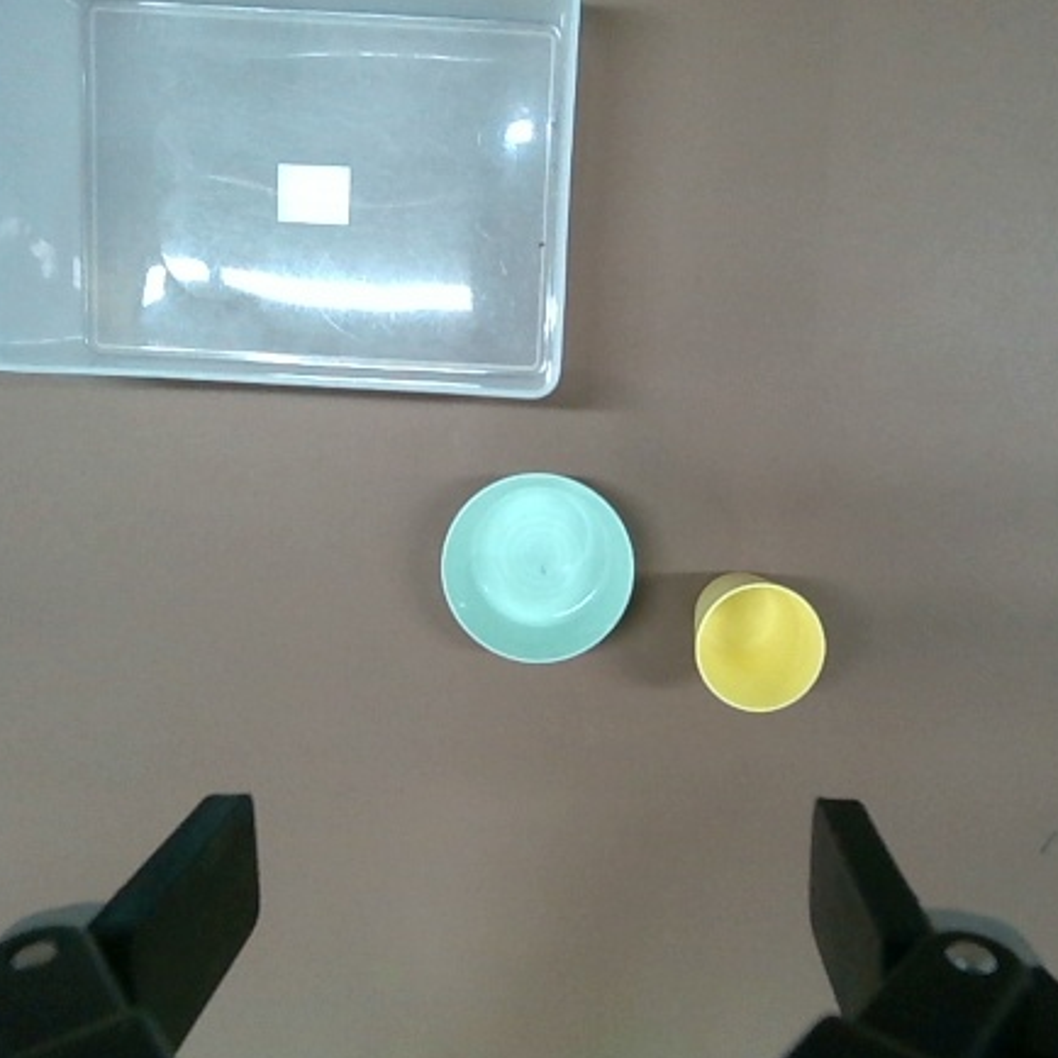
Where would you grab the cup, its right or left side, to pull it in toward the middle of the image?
left
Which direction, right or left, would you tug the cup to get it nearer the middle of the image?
left
